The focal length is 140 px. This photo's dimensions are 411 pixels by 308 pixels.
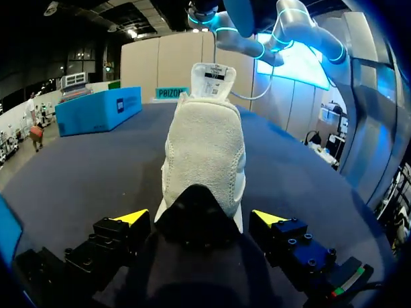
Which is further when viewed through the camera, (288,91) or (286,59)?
(288,91)

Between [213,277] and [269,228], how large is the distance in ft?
0.223

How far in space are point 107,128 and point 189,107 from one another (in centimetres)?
44.3

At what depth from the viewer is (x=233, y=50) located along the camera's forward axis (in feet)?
1.448

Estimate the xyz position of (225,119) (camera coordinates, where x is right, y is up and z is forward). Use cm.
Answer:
(1.2, 1.9, 8.0)

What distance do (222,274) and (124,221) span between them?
9.3 cm

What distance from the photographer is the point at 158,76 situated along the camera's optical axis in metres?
2.091

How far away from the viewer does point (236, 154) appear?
0.274 feet

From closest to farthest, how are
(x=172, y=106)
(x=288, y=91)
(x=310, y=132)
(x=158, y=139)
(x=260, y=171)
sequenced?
1. (x=260, y=171)
2. (x=158, y=139)
3. (x=172, y=106)
4. (x=288, y=91)
5. (x=310, y=132)

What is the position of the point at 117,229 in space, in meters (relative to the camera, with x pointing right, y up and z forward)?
(-0.046, -0.039, 0.055)

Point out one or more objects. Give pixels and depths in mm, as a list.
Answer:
- white shoe (204, 149): 82 mm

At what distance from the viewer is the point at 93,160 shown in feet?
0.751

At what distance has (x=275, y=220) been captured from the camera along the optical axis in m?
0.082

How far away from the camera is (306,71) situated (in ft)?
4.075

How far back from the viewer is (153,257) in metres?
0.098

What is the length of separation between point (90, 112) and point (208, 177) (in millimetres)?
492

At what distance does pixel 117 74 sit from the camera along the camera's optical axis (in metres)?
4.592

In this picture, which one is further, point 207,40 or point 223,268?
point 207,40
